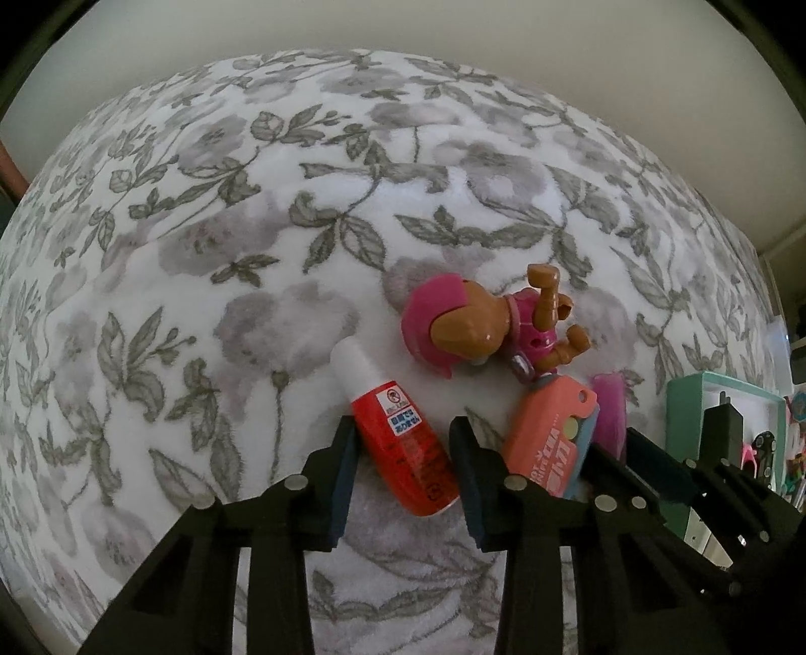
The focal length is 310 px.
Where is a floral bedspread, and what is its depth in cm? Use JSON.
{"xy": [233, 217], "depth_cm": 13.4}
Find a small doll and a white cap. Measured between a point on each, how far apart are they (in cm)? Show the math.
Small doll: at (452, 321), depth ≈ 10.3 cm
White cap: at (356, 372), depth ≈ 12.0 cm
Offset across the image ≈ 3.9 cm
Depth offset = 12.0 - 10.3 = 1.7 cm
Straight-line distance = √(offset across the image² + depth offset²) = √(3.9² + 1.7²) = 4.3 cm
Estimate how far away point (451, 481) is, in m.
0.104
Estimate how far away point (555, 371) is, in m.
0.122
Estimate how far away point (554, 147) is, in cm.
19.0
